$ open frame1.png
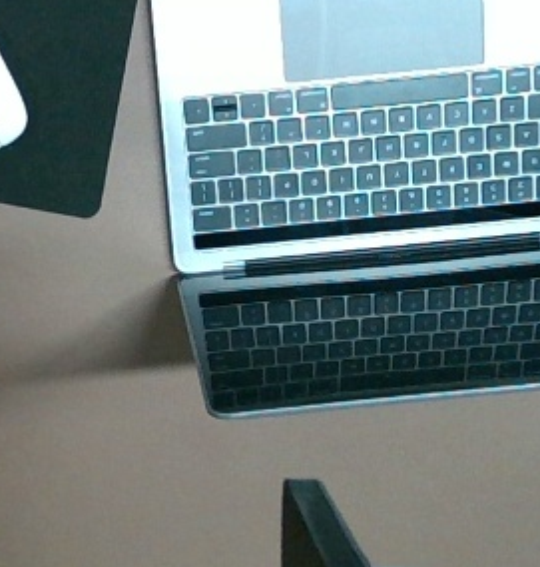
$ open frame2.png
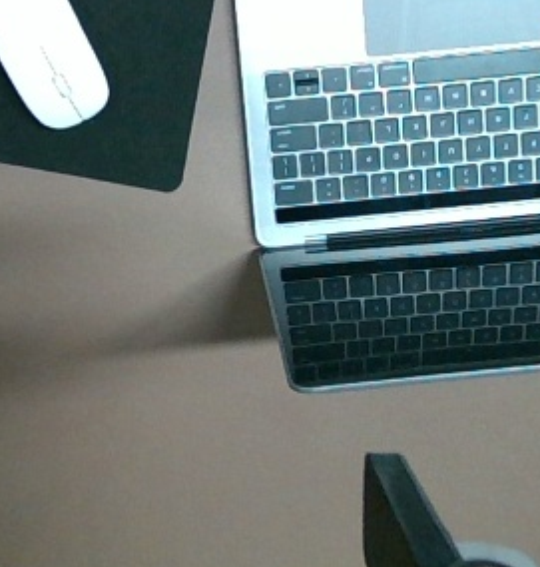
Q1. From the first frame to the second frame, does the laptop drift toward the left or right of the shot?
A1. Right.

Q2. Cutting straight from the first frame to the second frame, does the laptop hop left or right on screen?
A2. Right.

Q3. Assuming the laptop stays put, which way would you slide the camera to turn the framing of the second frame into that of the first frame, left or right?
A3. Right.

